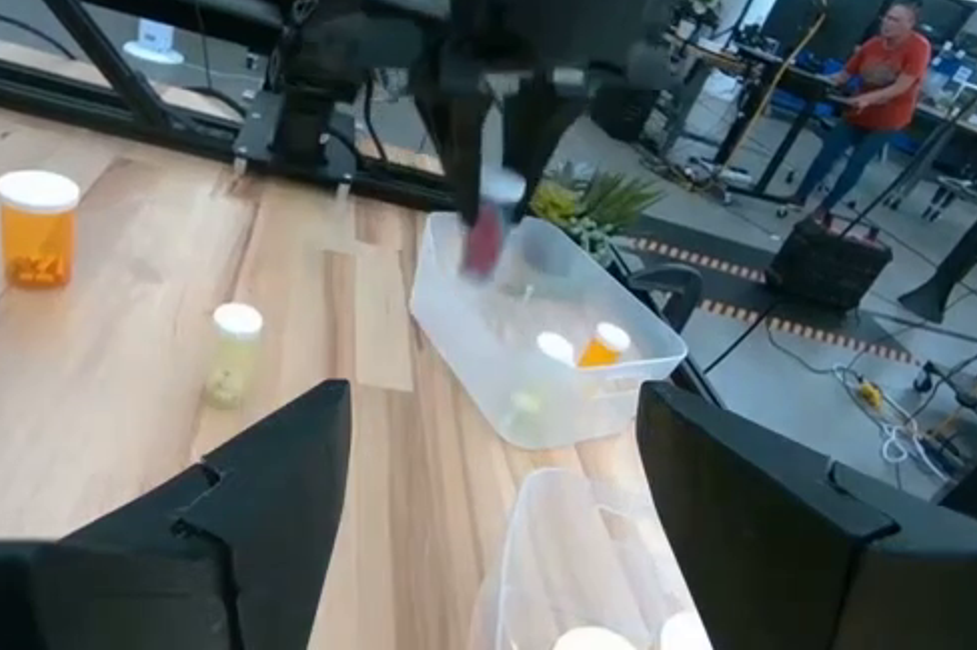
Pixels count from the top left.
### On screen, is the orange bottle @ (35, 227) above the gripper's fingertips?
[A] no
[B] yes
[B]

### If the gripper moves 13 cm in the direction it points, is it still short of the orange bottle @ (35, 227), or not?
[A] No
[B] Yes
[B]

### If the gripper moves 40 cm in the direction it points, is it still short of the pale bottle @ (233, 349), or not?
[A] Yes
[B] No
[B]

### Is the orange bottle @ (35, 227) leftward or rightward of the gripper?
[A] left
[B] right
[A]

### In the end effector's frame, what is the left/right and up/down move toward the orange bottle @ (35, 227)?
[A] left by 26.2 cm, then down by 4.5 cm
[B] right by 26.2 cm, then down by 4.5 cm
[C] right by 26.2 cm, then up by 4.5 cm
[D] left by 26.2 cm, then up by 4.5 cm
[A]

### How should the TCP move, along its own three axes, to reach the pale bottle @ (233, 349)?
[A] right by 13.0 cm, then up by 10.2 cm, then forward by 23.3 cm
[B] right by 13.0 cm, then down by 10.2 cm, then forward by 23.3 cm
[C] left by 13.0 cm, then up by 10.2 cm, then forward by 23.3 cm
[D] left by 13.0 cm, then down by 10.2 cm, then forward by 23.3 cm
[D]

